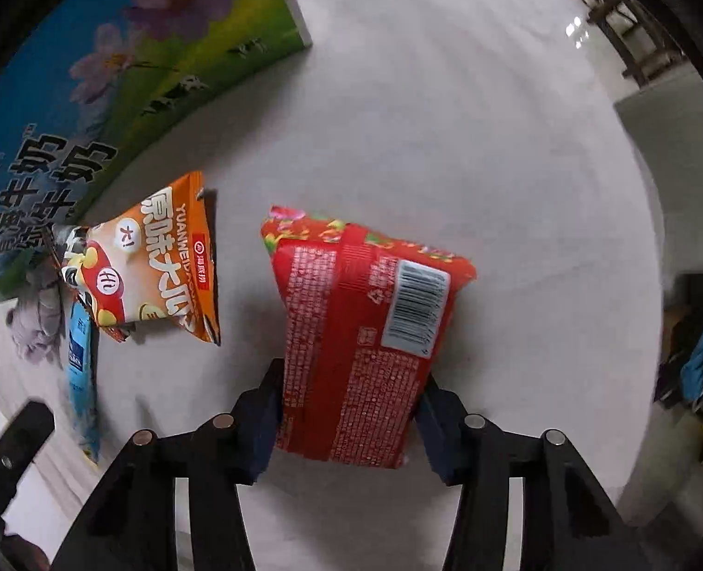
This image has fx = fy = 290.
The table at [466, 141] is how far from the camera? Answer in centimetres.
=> About 10.1 cm.
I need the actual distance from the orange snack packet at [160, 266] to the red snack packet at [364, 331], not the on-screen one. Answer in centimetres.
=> ~9.3 cm
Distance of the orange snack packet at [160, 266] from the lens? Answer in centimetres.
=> 10.6 cm.
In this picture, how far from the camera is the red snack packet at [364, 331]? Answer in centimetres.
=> 8.5 cm.
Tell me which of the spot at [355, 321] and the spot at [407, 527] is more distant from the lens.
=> Farther: the spot at [407, 527]
